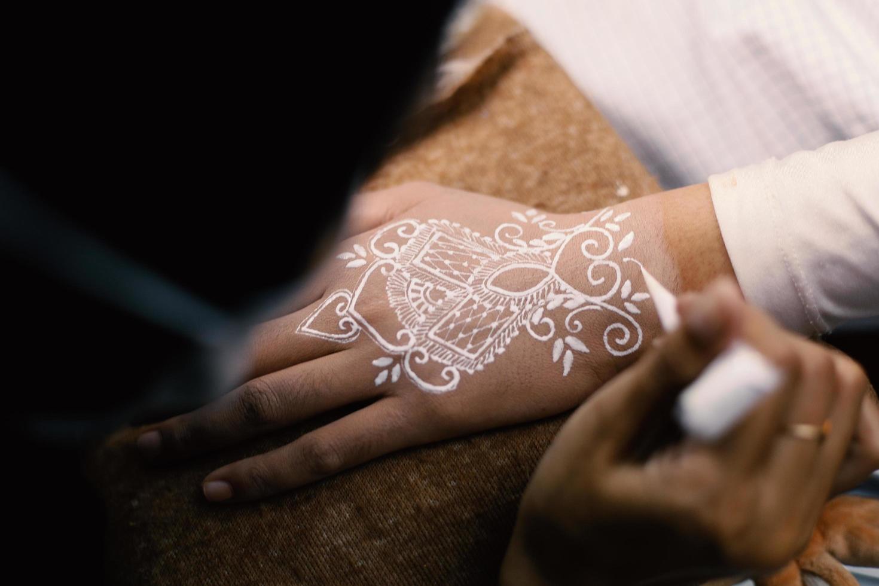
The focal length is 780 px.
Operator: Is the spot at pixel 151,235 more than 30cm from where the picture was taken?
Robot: No
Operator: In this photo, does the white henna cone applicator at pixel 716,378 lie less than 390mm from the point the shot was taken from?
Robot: Yes
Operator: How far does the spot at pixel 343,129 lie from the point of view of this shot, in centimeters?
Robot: 19.2cm
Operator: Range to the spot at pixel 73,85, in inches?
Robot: 7.1in
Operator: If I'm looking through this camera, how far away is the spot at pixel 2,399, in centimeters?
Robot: 22.5cm
